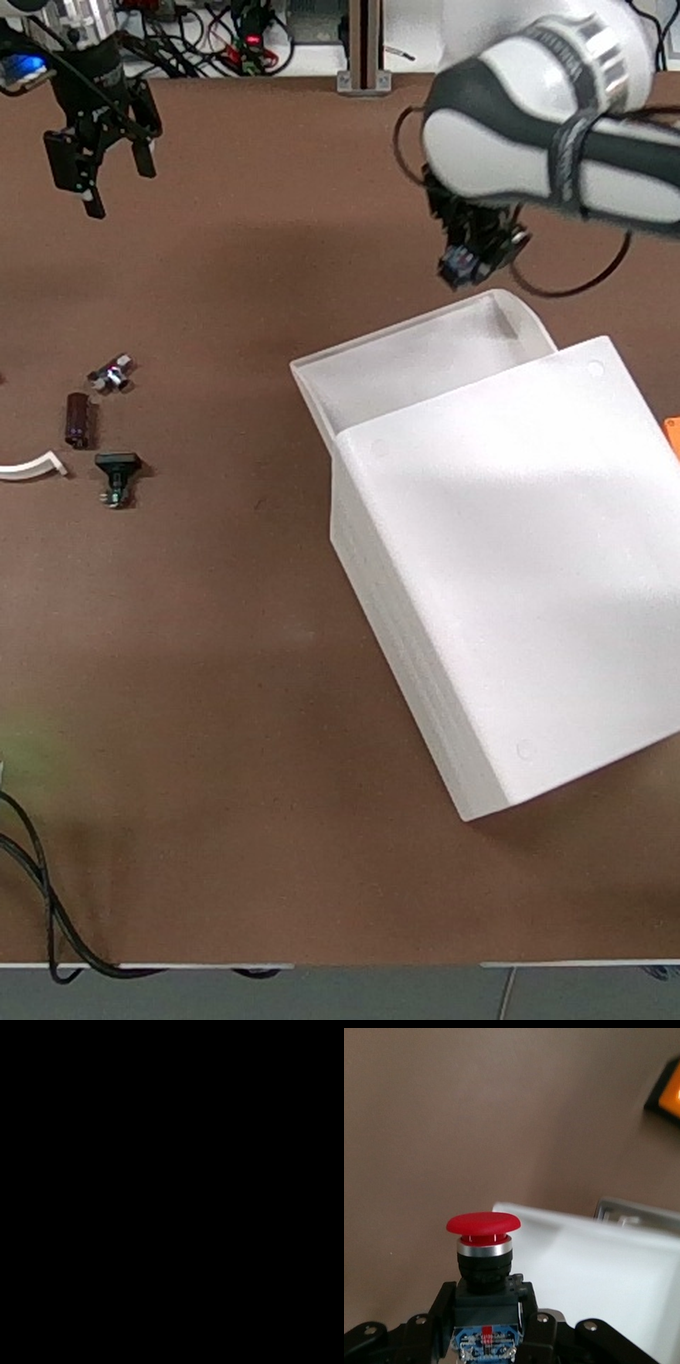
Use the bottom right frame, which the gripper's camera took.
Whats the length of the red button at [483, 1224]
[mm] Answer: It's 37 mm long.
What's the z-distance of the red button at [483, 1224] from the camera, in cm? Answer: It's roughly 13.8 cm from the lens.
